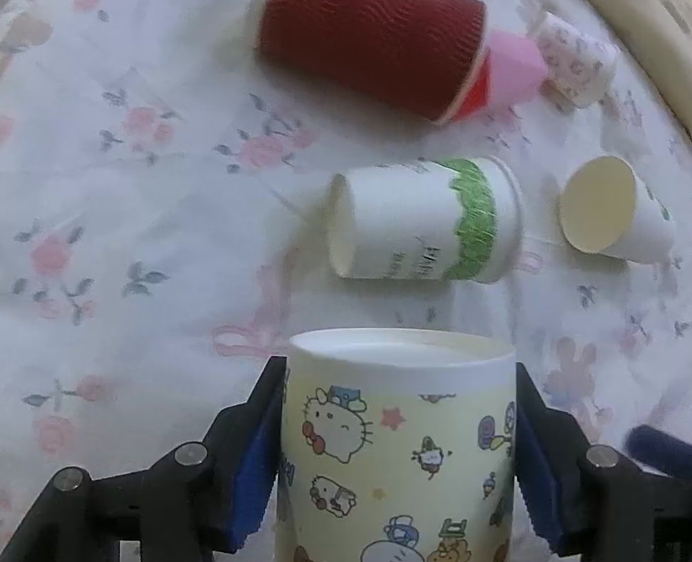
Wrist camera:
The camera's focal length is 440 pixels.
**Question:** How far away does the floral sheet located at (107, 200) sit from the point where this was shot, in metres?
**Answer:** Close to 0.199 m.

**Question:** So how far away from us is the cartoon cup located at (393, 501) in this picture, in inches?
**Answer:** 2.9 in, roughly.

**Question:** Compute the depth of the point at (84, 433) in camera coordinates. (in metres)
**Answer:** I'd say 0.163 m.

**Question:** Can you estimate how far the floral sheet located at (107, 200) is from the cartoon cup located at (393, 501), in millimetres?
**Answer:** I'd say 197 mm.

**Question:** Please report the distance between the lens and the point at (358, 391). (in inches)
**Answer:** I'd say 3.1 in.

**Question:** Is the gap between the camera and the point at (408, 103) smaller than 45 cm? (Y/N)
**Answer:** Y

